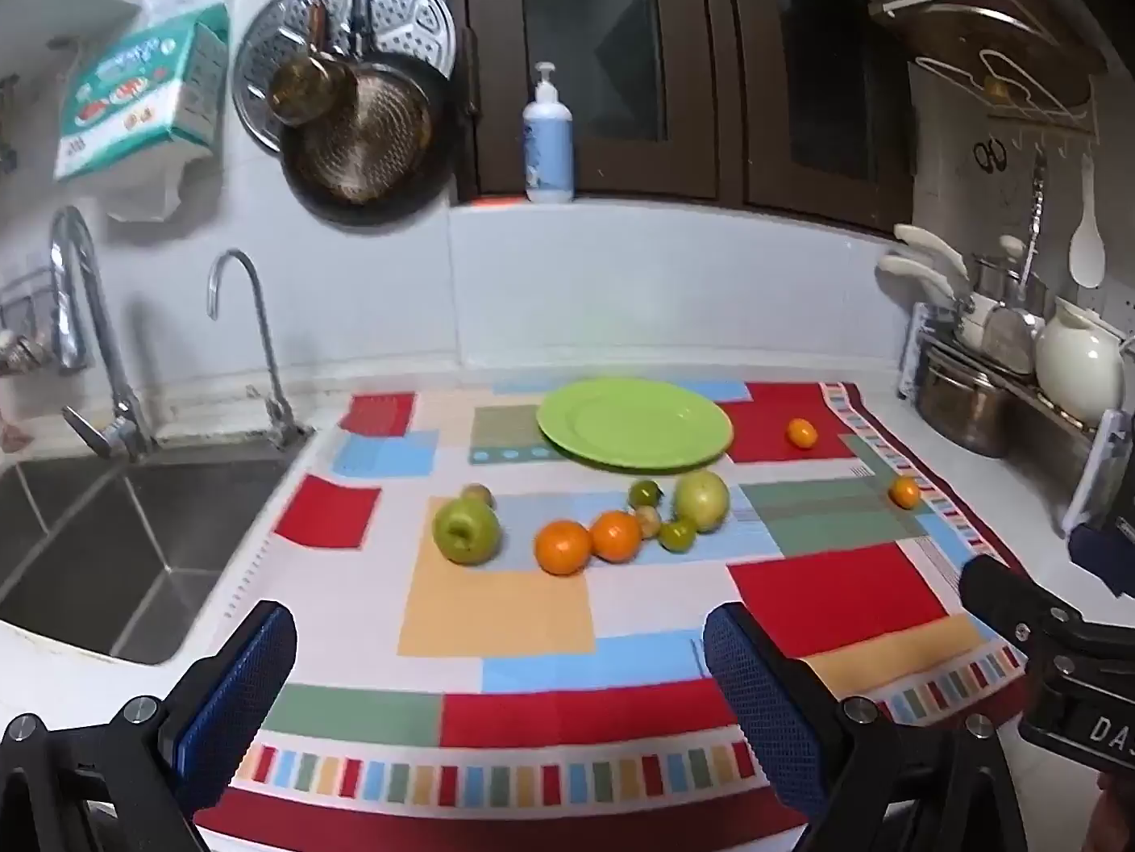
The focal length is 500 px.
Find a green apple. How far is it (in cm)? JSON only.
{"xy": [467, 529], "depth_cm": 35.3}
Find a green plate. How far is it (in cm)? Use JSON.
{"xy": [628, 423], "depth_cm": 55.1}
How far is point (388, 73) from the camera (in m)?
0.414
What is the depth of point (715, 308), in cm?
59.8
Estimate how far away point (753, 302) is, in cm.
59.0
